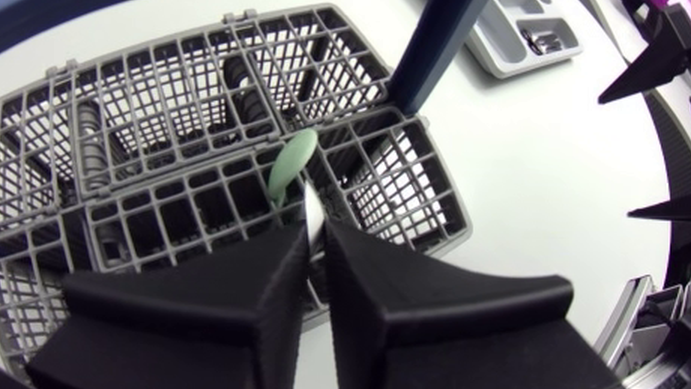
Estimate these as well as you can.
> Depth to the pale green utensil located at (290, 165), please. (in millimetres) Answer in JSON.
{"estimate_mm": 115}
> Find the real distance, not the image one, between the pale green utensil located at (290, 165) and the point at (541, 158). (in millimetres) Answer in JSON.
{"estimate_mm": 343}
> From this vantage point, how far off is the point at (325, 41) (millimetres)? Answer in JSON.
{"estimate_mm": 174}
